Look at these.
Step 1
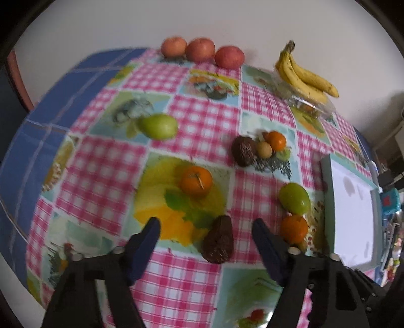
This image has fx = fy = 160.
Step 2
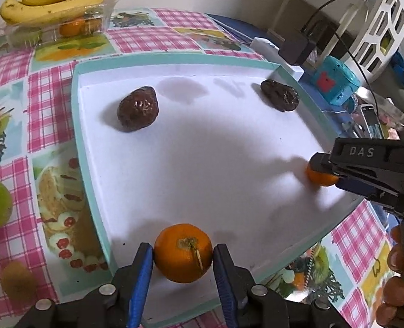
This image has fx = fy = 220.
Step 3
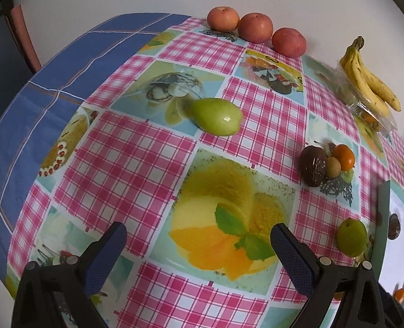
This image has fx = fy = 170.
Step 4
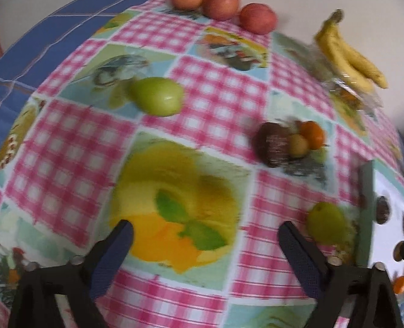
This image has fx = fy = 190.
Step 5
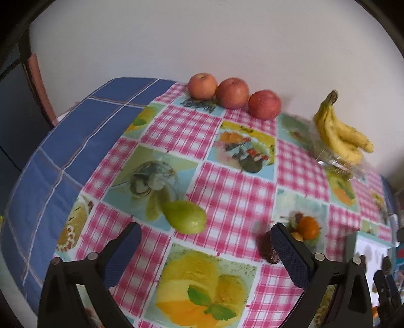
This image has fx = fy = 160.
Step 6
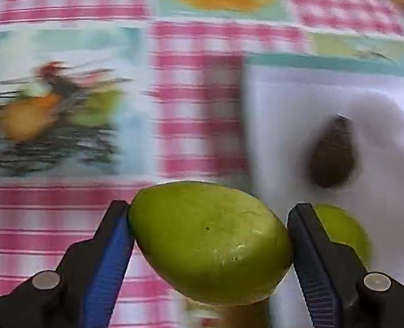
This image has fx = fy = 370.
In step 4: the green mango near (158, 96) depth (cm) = 14.6
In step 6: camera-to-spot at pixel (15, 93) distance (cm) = 21.7
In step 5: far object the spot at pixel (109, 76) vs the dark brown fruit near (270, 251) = spot at pixel (109, 76)
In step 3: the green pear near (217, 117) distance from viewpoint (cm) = 15.2
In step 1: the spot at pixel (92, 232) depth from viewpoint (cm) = 13.9
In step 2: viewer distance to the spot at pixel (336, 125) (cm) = 32.1
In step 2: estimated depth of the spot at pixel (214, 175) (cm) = 17.6
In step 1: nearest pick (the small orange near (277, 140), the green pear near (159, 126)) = green pear
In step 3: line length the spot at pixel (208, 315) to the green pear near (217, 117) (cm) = 17.6
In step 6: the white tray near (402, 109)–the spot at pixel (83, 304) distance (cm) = 27.1
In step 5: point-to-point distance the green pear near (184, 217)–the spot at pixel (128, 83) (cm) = 45.3
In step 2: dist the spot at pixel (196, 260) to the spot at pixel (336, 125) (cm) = 34.5
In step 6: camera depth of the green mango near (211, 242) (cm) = 9.7
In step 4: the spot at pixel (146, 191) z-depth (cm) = 14.3
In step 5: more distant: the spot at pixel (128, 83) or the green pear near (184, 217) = spot at pixel (128, 83)
